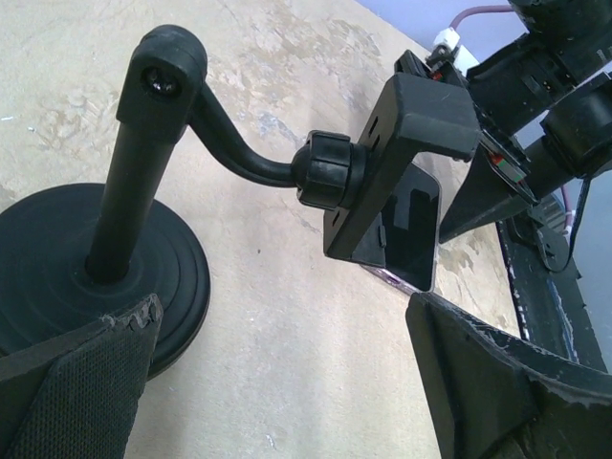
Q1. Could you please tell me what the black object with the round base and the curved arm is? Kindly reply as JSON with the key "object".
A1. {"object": "phone stand"}

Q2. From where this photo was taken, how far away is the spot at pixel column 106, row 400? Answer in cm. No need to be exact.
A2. That's 11cm.

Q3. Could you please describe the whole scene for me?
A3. A black stand with a round base and a curved arm sits on a beige, mottled surface, with a dark, glossy item at its holder. Black mechanical parts with cables are at the upper right, and two dark gripper fingers reach in from the bottom of the view.

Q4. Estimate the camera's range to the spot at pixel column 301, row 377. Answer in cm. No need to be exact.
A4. Depth: 25cm.

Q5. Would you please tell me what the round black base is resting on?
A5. A beige, mottled surface

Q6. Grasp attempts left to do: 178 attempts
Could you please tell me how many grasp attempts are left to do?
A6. 178 attempts

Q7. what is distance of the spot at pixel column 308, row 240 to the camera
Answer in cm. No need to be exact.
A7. I'd estimate 31cm.

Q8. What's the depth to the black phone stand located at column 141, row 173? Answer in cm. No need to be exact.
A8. Approximately 14cm.

